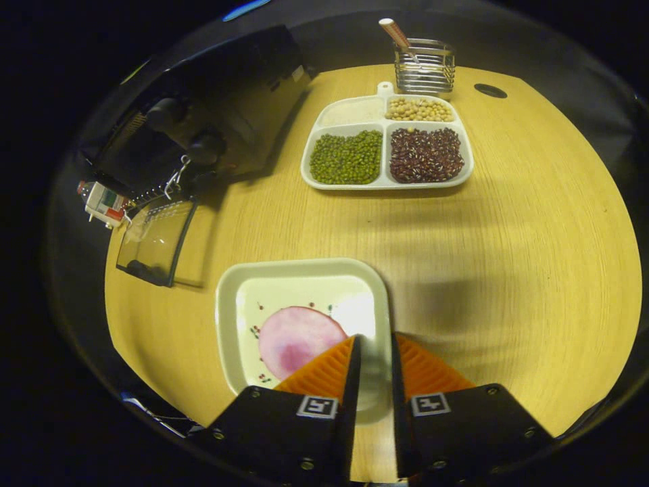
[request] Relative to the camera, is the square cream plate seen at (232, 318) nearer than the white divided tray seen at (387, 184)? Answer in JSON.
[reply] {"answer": false}
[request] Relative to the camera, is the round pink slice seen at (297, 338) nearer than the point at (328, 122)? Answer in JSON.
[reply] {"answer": true}
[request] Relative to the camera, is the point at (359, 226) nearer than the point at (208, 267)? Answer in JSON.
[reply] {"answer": true}
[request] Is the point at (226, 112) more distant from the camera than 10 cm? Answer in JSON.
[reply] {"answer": true}
